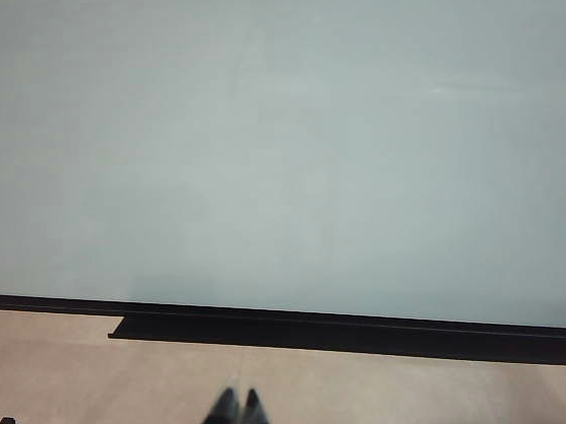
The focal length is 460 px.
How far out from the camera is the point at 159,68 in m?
0.50

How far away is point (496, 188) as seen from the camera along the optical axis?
0.54 metres

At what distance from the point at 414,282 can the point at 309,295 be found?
14.2 centimetres

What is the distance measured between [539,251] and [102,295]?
1.931 ft

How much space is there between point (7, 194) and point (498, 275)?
63.7 centimetres

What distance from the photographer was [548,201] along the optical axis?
0.55 meters

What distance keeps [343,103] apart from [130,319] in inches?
15.72

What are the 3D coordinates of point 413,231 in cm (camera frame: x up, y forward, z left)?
(-2.5, 57.9, -16.3)

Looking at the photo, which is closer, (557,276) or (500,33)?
(500,33)

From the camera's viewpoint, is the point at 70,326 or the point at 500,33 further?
the point at 70,326

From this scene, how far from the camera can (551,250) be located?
1.904 feet

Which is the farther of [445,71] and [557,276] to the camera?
[557,276]

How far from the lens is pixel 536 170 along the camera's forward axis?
0.53 m

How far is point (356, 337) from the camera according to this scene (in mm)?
608

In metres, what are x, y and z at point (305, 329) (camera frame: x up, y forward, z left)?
(-0.158, 0.618, -0.030)

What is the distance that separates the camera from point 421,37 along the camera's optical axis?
1.545ft

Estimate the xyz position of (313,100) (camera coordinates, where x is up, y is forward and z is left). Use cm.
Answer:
(12.1, 50.7, -3.3)

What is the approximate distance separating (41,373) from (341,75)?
48.3 centimetres

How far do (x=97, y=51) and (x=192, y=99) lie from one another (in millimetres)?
109

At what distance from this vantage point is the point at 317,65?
489 mm

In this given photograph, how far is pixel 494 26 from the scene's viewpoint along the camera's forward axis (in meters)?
0.46
